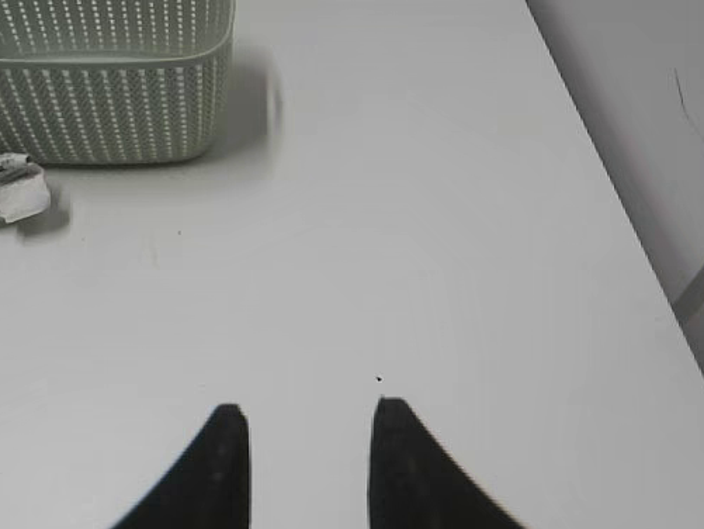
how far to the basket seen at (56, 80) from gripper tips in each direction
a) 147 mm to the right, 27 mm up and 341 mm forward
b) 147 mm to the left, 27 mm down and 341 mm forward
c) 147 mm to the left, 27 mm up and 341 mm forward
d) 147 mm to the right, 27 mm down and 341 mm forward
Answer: c)
